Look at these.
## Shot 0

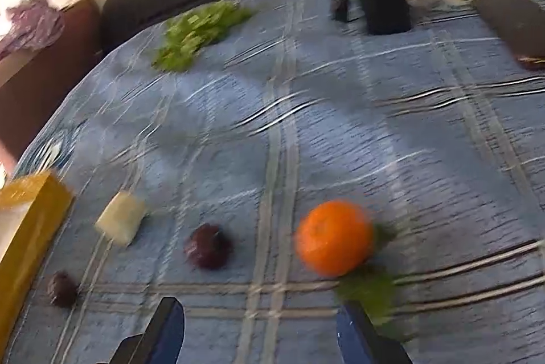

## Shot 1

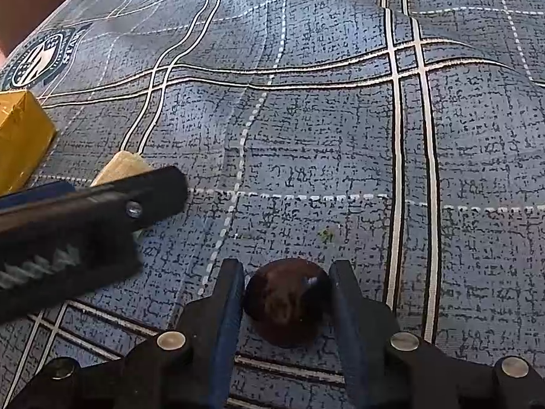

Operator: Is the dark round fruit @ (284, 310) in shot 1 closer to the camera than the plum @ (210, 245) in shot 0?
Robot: Yes
